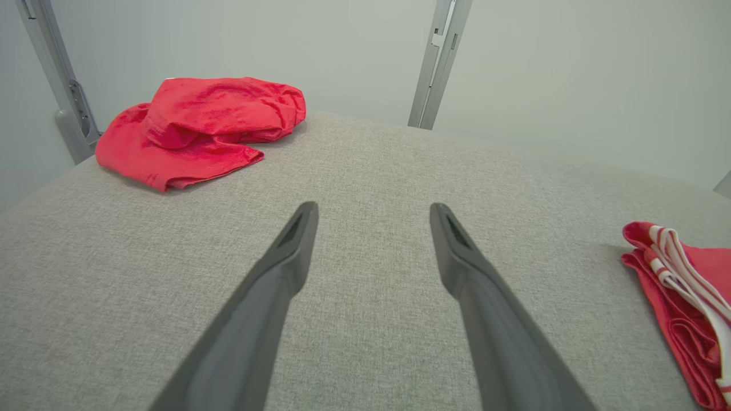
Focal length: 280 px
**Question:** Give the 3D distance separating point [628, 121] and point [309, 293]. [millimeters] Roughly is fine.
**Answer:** ~983 mm

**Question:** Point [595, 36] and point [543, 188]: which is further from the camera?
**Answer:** point [595, 36]

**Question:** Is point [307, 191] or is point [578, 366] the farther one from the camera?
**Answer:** point [307, 191]

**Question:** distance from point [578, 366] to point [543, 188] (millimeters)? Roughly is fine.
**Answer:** ~231 mm

